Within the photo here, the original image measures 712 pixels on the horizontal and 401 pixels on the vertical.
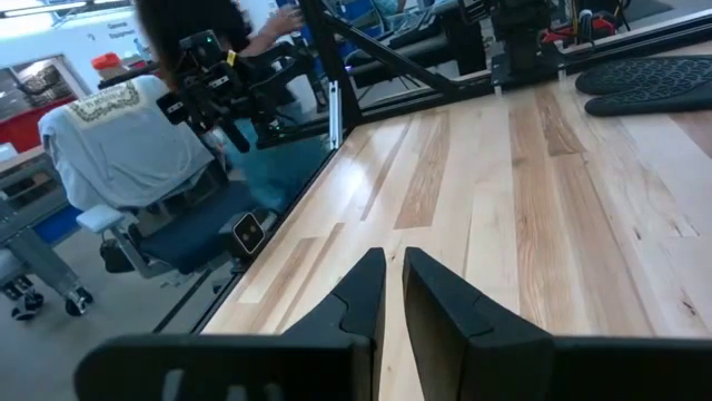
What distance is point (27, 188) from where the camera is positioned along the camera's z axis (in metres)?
2.274

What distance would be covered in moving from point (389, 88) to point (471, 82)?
26.9cm

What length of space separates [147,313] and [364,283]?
2.361 metres

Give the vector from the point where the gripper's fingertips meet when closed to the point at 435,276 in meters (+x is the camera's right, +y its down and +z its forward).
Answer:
(0.007, -0.001, -0.024)

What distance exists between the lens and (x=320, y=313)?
0.220ft

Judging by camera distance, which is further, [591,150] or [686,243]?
[591,150]

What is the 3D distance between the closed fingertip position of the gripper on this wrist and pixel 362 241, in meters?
0.334

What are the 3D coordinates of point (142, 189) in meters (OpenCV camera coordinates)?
(-0.849, -0.053, 1.423)

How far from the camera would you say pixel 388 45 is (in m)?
1.064

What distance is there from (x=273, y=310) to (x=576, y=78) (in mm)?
567

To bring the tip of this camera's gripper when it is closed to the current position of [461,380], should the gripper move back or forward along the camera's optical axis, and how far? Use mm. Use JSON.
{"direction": "back", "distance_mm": 46}

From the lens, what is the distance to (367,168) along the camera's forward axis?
0.604 meters

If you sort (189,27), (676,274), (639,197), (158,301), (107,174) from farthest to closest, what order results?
(158,301) → (107,174) → (189,27) → (639,197) → (676,274)

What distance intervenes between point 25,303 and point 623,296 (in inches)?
136.41

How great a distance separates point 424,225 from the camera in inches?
16.61

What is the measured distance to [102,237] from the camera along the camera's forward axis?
1.413 metres

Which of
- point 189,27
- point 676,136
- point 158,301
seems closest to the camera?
point 676,136

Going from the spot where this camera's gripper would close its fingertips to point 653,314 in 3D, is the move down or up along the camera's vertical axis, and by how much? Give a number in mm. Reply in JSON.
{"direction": "down", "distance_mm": 58}

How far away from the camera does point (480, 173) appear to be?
0.470 meters

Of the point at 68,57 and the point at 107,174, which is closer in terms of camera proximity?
the point at 107,174

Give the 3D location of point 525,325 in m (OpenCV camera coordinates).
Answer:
(0.028, 0.021, 0.062)

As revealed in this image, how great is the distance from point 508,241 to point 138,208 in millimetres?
1485

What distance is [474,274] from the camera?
1.100ft

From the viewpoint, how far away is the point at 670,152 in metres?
0.370

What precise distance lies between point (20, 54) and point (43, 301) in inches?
94.57

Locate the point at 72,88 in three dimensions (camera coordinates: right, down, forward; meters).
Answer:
(-2.924, -1.173, 3.681)

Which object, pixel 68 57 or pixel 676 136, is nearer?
pixel 676 136
